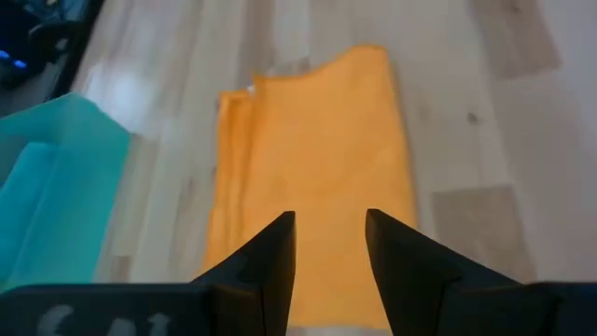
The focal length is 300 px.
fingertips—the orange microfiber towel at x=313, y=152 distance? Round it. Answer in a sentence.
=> I estimate 5 inches.
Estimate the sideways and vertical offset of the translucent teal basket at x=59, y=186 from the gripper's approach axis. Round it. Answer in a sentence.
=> Move the gripper 9 inches left and 2 inches down.
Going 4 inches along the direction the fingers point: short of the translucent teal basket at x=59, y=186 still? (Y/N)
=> Y.
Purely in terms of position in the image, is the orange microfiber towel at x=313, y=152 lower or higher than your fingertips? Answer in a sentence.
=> The orange microfiber towel at x=313, y=152 is higher in the image.
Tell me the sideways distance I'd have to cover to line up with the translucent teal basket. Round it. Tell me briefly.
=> 9 inches left, roughly.
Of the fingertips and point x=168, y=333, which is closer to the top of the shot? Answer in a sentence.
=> The fingertips are nearer the top of the shot than point x=168, y=333.
